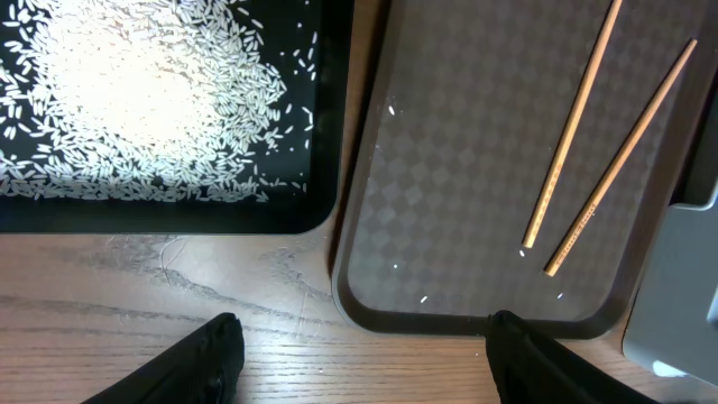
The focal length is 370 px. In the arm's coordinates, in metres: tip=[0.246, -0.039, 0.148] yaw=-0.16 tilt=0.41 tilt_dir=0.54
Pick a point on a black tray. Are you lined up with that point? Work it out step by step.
Black tray: at (295, 212)
Spot straight below the gripper: (293, 219)
Offset right in the picture ≈ 0.004 m
Offset up in the picture ≈ 0.000 m
Picture right, in the arm's axes = (cos(yaw), sin(yaw)) = (cos(-0.16), sin(-0.16)) = (0.987, -0.159)
Picture up, in the arm's axes = (-sin(yaw), cos(yaw)) = (0.159, 0.987)
Move = offset right × picture right + offset up × picture up = 0.004 × (0.987, -0.159) + 0.000 × (0.159, 0.987) = (0.004, -0.001) m
New position = tip + move = (0.246, -0.039) + (0.004, -0.001) = (0.250, -0.040) m
Length of the move = √(0.004² + (-0.001)²) = 0.004 m
Lined up (within 0.02 m)? 0.004 < 0.02, so yes
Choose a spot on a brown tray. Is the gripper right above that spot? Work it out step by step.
Brown tray: at (485, 60)
Spot straight below the gripper: (293, 219)
Offset right in the picture ≈ 0.140 m
Offset up in the picture ≈ 0.102 m
Picture right, in the arm's axes = (cos(yaw), sin(yaw)) = (cos(-0.16), sin(-0.16)) = (0.987, -0.159)
Picture up, in the arm's axes = (-sin(yaw), cos(yaw)) = (0.159, 0.987)
Move = offset right × picture right + offset up × picture up = 0.140 × (0.987, -0.159) + 0.102 × (0.159, 0.987) = (0.154, 0.078) m
New position = tip + move = (0.246, -0.039) + (0.154, 0.078) = (0.400, 0.039) m
Length of the move = √(0.154² + 0.078²) = 0.173 m
Lined up (within 0.02 m)? 0.173 ≥ 0.02, so no
